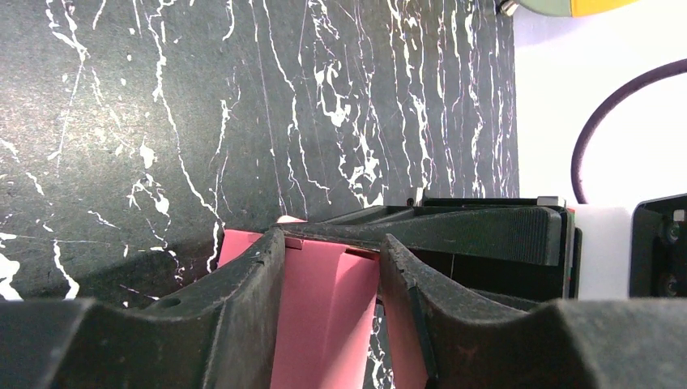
Prompt: Let me know the depth of the surface at (458, 151).
a) 100.2 centimeters
b) 65.3 centimeters
c) 153.8 centimeters
d) 42.6 centimeters
Response: d

Prompt: Which is nearer in depth, the surface at (198, 57) or the surface at (279, 68)?
a) the surface at (279, 68)
b) the surface at (198, 57)
Response: b

Prompt: Which of these two is further from the camera: the surface at (160, 171), the surface at (407, 331)?
a) the surface at (407, 331)
b) the surface at (160, 171)
Response: b

Prompt: Depth to the surface at (381, 41), please.
a) 52.6 centimeters
b) 96.4 centimeters
c) 28.7 centimeters
Response: c

Prompt: how about the surface at (211, 287), is it farther than 4 centimeters from the camera
a) No
b) Yes
Response: b

